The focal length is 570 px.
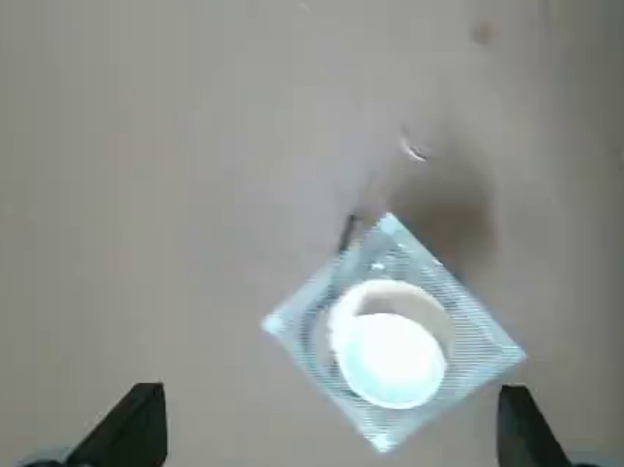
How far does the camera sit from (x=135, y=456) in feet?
0.422

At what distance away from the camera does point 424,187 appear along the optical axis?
0.468 meters

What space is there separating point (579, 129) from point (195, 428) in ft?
1.560

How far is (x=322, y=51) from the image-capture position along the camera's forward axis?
0.460 m

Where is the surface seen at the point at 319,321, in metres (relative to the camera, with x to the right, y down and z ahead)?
(0.006, 0.060, 0.389)

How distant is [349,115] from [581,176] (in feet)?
0.640

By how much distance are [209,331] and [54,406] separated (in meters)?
0.221

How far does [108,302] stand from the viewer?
1.943 ft

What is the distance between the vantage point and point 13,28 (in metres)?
0.534

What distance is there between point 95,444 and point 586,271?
1.411 ft

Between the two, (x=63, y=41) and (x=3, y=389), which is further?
(x=3, y=389)

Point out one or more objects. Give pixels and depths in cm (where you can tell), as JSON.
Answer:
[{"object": "clear square stand", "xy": [473, 332]}, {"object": "crucible", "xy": [391, 354], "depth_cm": 35.3}]

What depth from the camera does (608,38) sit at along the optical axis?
1.300 ft

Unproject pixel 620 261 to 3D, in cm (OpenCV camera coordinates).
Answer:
(25.2, 2.4, 43.9)

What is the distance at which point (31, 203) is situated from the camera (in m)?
0.584

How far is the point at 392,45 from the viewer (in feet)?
1.452

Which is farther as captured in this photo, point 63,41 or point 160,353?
point 160,353

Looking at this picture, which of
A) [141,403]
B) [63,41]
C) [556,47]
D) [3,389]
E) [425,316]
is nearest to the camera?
[141,403]
